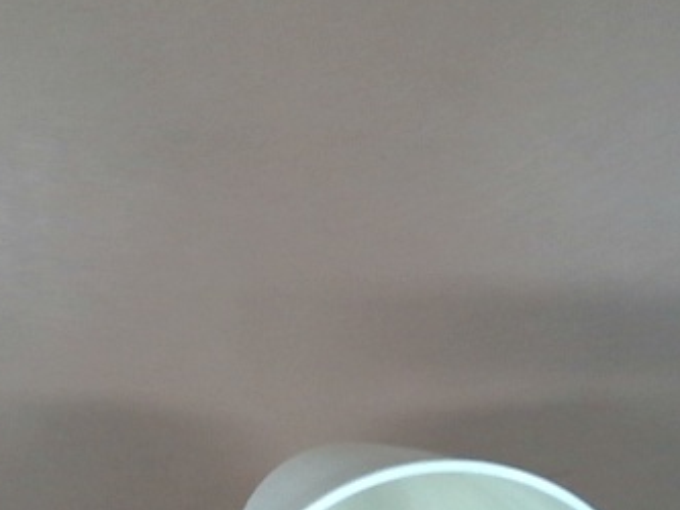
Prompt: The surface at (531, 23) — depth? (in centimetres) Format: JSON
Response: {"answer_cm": 29.1}

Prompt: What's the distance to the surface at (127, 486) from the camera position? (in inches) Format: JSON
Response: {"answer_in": 10.9}

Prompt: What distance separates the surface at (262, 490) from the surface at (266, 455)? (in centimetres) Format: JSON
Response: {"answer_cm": 7.9}

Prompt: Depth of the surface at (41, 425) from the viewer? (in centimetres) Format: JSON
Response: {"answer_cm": 27.3}

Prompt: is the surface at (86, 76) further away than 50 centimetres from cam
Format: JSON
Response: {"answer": false}

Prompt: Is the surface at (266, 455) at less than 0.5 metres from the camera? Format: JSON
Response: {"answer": true}

